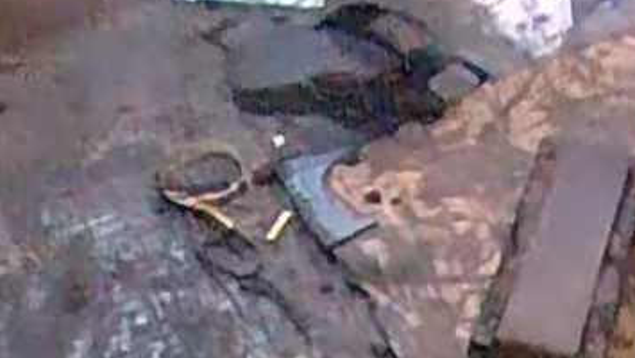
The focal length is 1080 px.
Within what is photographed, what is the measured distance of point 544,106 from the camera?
85.8cm

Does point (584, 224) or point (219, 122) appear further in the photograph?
point (219, 122)

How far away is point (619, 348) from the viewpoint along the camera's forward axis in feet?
2.31

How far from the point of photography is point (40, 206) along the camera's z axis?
833 millimetres

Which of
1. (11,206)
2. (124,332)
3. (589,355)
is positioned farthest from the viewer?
(11,206)

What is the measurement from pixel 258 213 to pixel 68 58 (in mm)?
203

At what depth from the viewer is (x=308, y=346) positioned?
740 millimetres

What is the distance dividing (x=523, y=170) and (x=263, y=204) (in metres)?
0.20

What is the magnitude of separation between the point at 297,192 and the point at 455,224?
123mm

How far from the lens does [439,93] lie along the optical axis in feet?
2.82

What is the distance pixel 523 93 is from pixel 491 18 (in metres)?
0.13

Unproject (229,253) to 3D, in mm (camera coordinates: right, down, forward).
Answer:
(-66, 56, 804)

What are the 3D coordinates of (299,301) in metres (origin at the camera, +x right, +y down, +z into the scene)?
(-0.013, 0.087, 0.765)

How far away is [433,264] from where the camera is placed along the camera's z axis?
31.27 inches

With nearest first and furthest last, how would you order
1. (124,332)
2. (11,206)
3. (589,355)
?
1. (589,355)
2. (124,332)
3. (11,206)

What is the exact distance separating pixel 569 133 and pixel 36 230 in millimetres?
425

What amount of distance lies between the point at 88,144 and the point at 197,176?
3.62 inches

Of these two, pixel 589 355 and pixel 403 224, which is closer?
pixel 589 355

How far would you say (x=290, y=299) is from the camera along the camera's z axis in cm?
76.5

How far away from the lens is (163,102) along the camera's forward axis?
0.89 m

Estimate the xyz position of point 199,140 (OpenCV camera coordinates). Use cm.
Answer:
(-9.6, -3.1, 87.6)

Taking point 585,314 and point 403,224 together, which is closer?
point 585,314

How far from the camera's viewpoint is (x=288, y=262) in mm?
797
